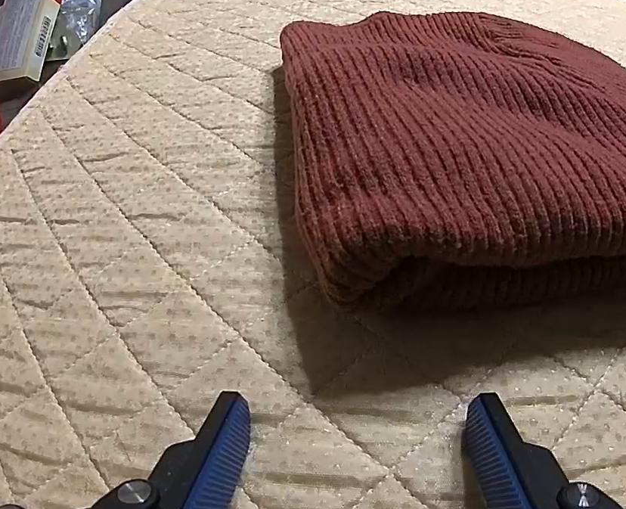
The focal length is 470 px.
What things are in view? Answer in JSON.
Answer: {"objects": ["ribbed knit item", "quilted cover", "two gripper fingers", "box with barcode", "clear plastic packaging"]}
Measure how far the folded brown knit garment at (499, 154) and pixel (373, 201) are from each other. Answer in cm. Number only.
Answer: 4.0
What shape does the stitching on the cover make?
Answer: The stitching forms a pattern of diamonds.
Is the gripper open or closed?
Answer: Open
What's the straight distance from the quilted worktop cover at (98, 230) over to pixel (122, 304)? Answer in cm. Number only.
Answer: 4.1
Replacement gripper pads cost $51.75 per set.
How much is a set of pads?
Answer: $51.75
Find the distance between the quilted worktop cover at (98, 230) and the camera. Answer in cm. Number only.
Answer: 16.6
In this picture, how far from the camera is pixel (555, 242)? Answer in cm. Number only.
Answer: 10.7
